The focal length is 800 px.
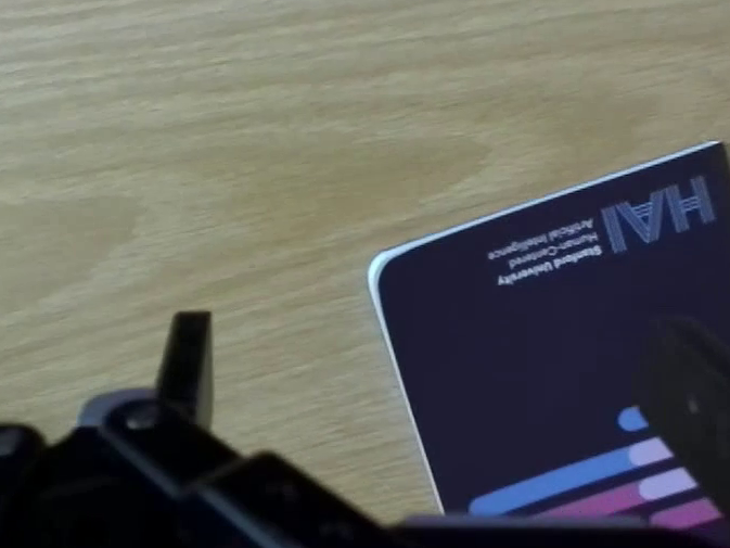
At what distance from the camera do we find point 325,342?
0.288 meters

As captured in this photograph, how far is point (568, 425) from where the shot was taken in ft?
0.976

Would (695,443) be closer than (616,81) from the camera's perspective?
Yes

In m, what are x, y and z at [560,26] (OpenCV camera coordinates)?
(0.068, -0.088, 0.287)

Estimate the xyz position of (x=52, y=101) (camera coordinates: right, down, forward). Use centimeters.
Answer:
(-10.8, -6.0, 26.4)

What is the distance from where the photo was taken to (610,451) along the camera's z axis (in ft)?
0.988

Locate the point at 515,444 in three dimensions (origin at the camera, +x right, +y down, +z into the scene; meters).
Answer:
(0.053, 0.061, 0.296)

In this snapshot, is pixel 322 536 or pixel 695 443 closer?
pixel 322 536

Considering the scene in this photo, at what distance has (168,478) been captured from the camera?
0.325 feet

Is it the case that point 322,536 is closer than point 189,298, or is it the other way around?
point 322,536

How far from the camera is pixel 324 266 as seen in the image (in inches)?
11.21

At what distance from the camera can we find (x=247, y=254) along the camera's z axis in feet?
0.918

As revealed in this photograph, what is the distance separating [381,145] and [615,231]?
0.287 ft

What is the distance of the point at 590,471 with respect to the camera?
0.301 m

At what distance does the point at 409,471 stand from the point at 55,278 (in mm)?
146

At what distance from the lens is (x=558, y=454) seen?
298mm

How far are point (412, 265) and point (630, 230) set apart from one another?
0.256 feet

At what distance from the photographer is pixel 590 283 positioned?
0.291 m

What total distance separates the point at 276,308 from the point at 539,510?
0.397 feet

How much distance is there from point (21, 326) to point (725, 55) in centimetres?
26.9

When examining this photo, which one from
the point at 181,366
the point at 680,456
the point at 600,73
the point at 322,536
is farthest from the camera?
the point at 600,73

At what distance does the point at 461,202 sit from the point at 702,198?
0.275ft

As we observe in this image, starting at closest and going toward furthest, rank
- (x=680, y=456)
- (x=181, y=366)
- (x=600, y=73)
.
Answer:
(x=181, y=366) → (x=680, y=456) → (x=600, y=73)
